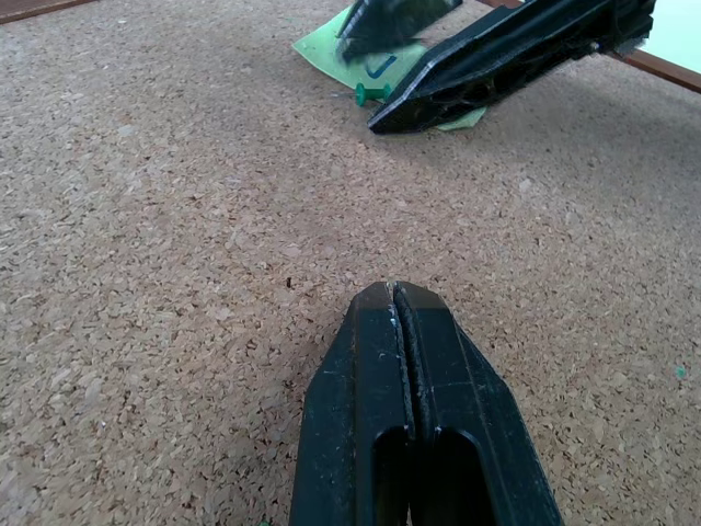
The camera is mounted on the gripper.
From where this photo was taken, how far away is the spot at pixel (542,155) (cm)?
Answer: 16.1
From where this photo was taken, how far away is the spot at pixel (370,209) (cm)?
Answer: 12.9
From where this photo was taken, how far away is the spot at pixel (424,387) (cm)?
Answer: 6.4
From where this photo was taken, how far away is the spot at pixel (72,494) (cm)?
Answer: 7.5
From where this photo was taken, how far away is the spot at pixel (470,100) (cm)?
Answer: 14.6
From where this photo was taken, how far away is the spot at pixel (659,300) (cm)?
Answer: 12.4
